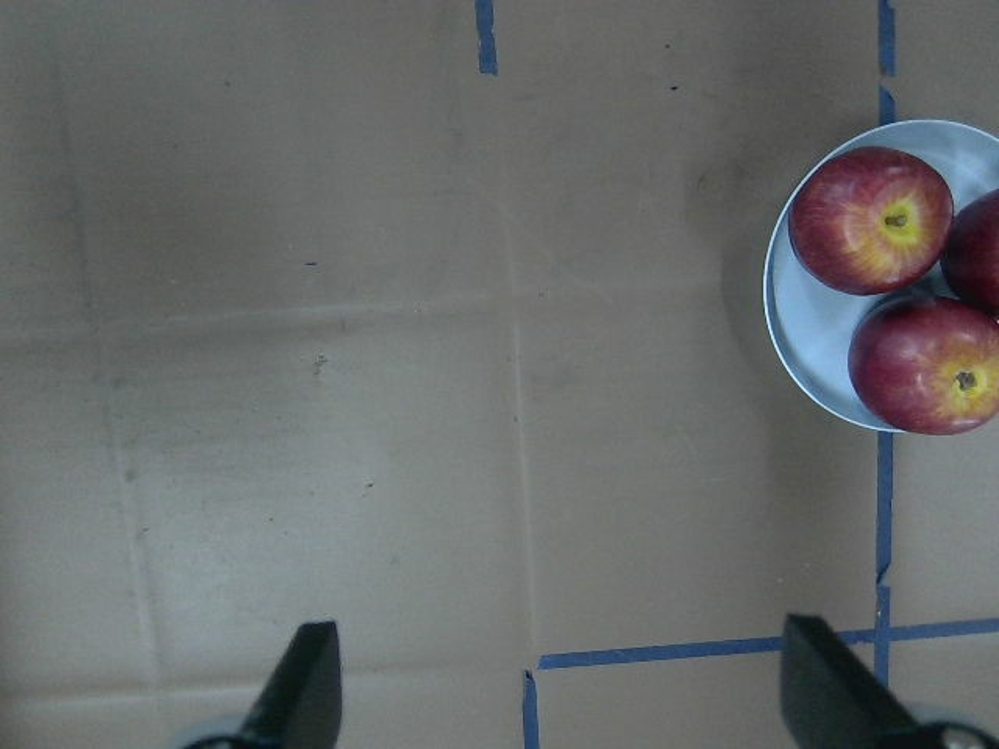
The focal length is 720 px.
distance gripper fingertips→the plate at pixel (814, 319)? [centimeters] Leave out the unit. -> 34
Which way is the apple at pixel (871, 214), left or right of the gripper jaws? -> right
How far forward until the jaws are level with the apple at pixel (871, 214)? [centimeters] Leave out the unit. -> 22
Up or down, and how much, to bring the fingers in line with the apple at pixel (871, 214) in the wrist camera picture? [centimeters] Leave out the unit. Positive means down. -> -12
